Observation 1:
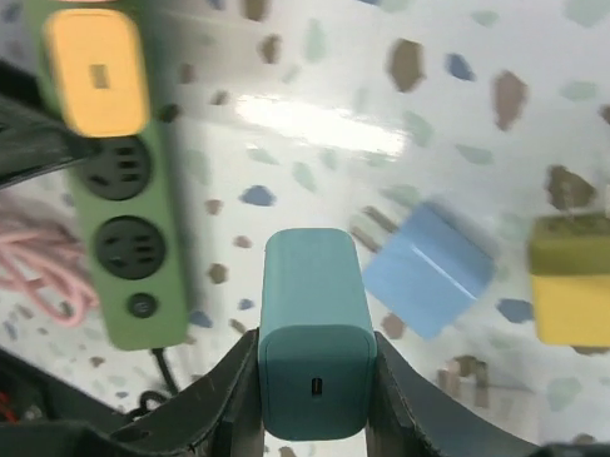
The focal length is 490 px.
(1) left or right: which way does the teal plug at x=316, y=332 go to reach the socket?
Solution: left
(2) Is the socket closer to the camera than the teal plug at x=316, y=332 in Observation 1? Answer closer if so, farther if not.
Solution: farther
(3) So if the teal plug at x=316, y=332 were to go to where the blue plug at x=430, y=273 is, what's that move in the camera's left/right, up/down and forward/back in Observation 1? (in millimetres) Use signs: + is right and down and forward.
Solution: (44, -15, 83)
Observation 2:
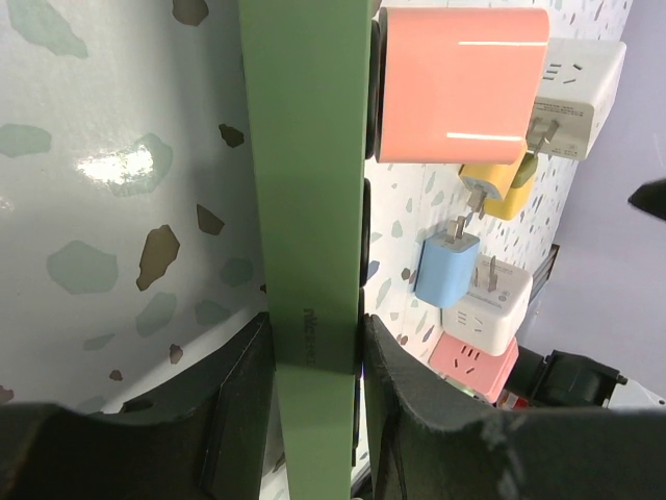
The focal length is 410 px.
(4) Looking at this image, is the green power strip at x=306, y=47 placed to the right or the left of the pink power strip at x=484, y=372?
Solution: left
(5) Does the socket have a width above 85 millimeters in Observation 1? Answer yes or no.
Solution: No.
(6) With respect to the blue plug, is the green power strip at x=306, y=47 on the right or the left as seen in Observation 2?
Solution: left
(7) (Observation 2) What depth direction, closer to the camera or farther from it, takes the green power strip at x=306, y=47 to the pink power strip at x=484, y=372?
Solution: farther
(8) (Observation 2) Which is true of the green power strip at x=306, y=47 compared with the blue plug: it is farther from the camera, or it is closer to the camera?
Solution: closer
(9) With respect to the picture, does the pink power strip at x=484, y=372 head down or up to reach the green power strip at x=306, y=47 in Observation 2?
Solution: up
